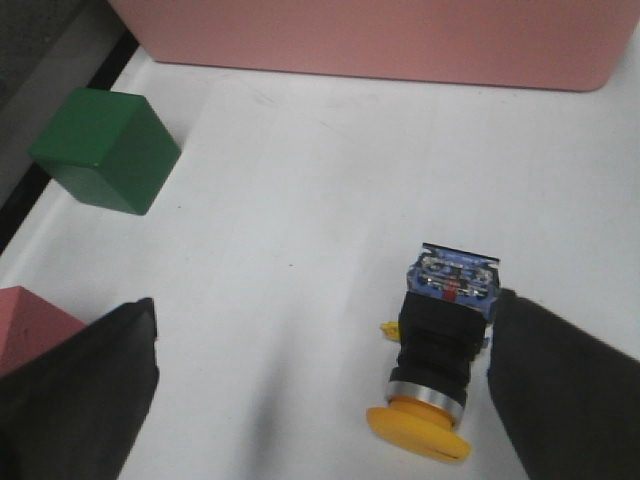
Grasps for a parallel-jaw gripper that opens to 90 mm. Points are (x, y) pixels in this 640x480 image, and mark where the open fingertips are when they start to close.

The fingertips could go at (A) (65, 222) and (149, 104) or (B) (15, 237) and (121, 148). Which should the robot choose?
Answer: A

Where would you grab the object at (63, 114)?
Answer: [[67, 205], [162, 116]]

